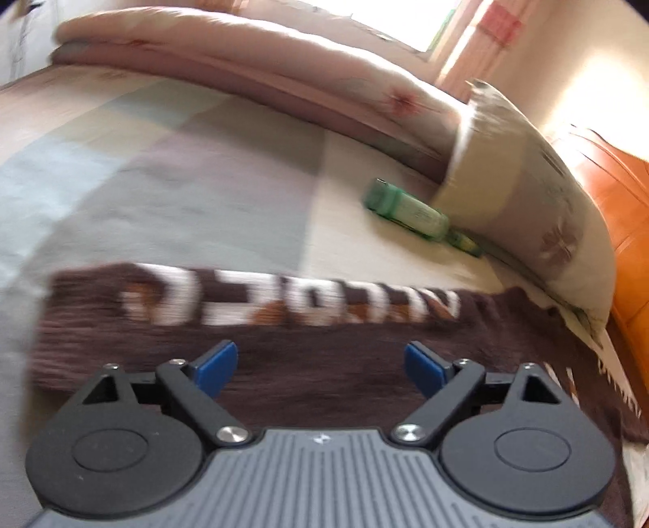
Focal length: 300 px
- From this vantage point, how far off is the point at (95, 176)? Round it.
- ~10 inches
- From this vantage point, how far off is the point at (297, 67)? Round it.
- ~20 inches
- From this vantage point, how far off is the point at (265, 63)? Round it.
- ~21 inches
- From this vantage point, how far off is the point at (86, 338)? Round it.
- ~6 inches
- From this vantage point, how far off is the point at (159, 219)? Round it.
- ~10 inches
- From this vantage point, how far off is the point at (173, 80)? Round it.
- ~21 inches
